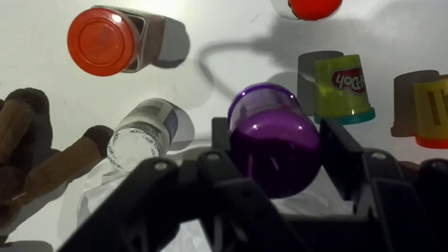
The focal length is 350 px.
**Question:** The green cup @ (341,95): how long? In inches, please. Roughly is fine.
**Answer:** Around 2 in.

